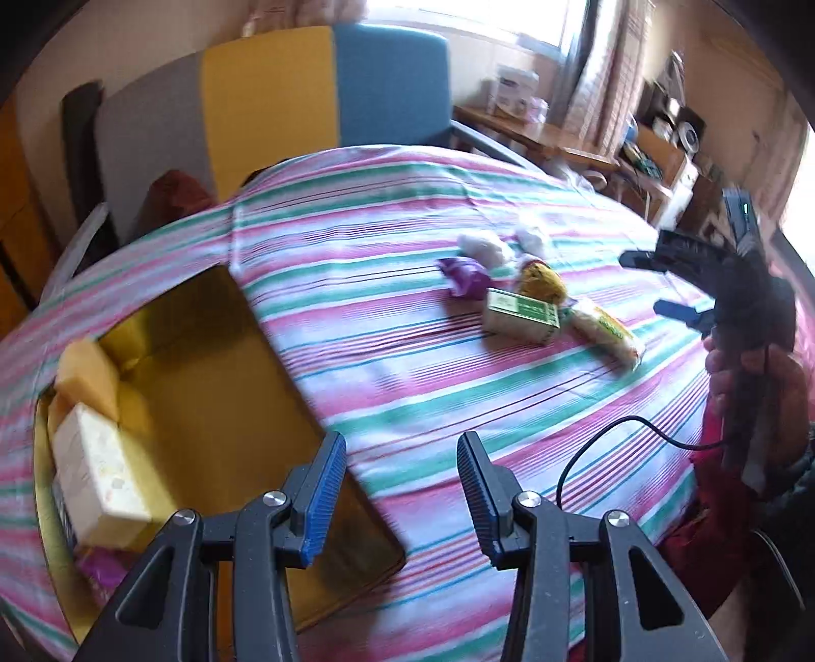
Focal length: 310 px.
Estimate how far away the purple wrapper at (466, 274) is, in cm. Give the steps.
Physical size ≈ 4.8 cm
Edge pixels: (458, 257), (478, 300)
Apparent size = √((478 - 458)² + (300 - 257)²) = 47 px
Distance = focal length · physical size / apparent size = 310 · 4.8 / 47 = 31.7 cm
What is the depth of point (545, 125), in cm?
106.8
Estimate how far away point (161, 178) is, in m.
0.586
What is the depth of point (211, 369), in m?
0.237
